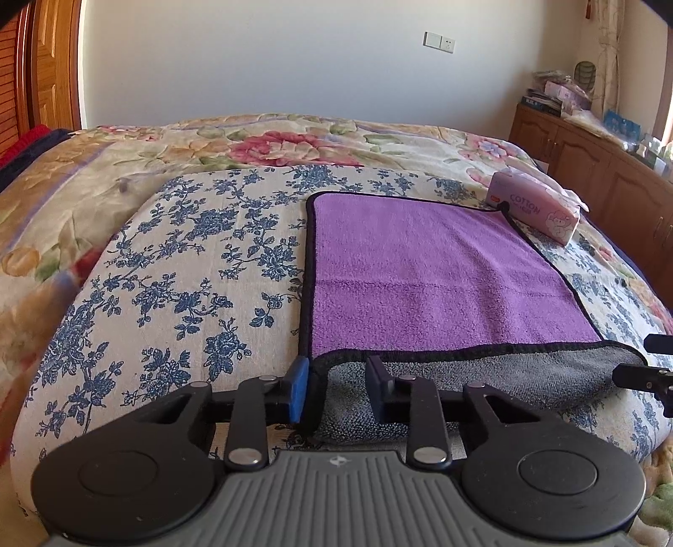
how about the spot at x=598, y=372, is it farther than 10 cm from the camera yep
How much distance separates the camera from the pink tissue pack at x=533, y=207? 40.4 cm
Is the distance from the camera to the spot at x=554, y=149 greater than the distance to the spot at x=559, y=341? yep
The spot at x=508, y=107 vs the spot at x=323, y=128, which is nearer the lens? the spot at x=323, y=128
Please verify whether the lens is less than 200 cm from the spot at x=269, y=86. yep
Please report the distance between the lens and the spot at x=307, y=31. 112.4 cm
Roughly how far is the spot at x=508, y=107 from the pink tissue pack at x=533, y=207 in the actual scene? 159.6 cm
